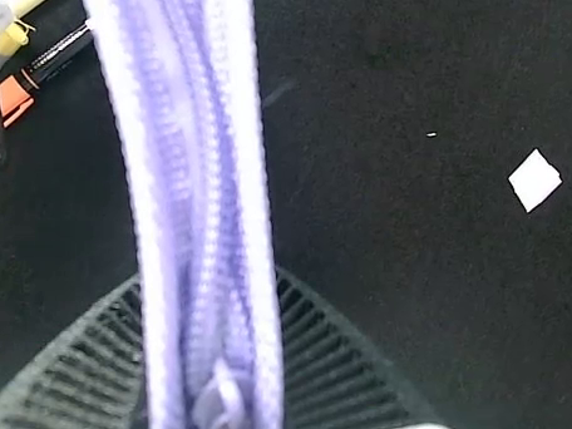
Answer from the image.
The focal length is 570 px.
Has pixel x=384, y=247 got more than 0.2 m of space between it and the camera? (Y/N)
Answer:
Y
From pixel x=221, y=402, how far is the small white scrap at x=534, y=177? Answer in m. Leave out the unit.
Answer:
0.230
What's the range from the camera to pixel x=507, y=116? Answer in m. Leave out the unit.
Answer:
0.280
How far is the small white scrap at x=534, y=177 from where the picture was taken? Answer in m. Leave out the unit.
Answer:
0.283
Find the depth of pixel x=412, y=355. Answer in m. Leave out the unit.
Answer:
0.281
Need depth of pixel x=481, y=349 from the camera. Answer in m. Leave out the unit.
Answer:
0.285
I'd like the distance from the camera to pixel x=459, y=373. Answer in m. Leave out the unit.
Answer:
0.284
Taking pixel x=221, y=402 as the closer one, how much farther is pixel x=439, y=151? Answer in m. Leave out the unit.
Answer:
0.175
